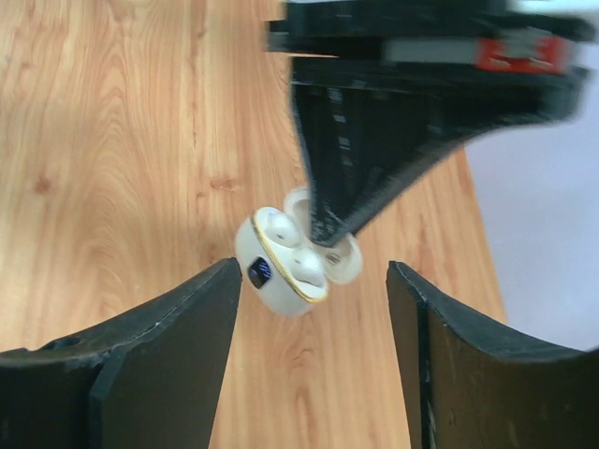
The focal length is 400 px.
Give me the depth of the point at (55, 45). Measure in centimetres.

~43.8 centimetres

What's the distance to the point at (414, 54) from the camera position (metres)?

~0.114 metres

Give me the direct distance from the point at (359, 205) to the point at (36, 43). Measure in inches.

~17.1 inches

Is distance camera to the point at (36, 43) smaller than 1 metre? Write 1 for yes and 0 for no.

1

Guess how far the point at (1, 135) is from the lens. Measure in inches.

~15.3 inches

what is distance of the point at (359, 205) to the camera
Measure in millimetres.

~171 millimetres

